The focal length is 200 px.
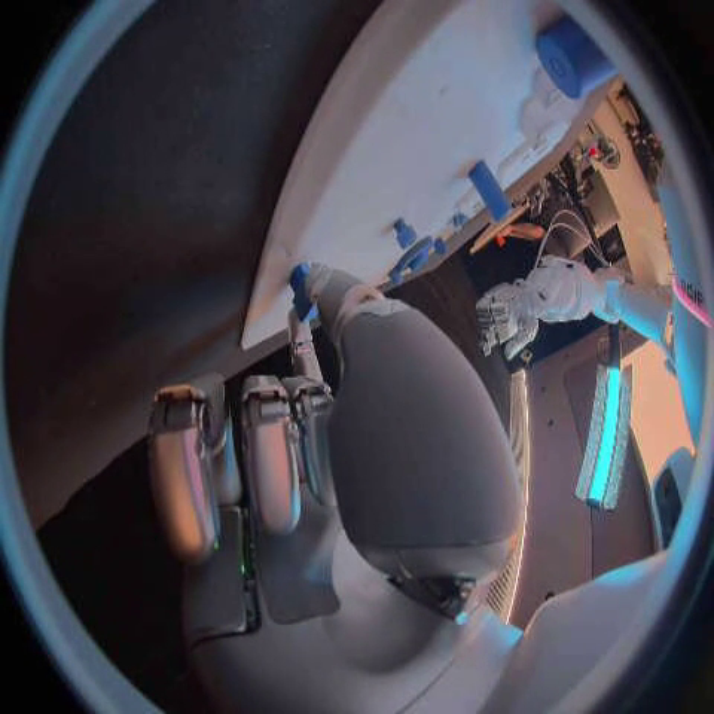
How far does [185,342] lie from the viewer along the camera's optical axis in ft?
0.34

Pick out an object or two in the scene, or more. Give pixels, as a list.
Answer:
- small blue peg [299,284]

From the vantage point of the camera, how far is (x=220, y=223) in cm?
6.2

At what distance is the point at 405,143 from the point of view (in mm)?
58

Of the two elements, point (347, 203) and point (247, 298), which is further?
point (247, 298)

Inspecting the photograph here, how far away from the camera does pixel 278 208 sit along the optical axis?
0.07 meters

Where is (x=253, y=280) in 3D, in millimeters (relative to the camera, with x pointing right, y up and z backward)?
(-59, 37, -109)

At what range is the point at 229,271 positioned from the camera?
8.8cm

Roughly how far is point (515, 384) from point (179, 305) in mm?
2951

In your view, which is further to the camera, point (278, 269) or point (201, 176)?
point (278, 269)

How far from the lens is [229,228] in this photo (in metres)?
0.07

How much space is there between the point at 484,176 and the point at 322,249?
0.398 feet

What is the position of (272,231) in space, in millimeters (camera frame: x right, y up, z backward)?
(-37, 47, -82)

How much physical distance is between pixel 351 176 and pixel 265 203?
0.04 meters

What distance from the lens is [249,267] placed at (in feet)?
0.32

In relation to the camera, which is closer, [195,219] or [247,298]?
[195,219]

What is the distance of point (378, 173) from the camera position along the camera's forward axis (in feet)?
0.22
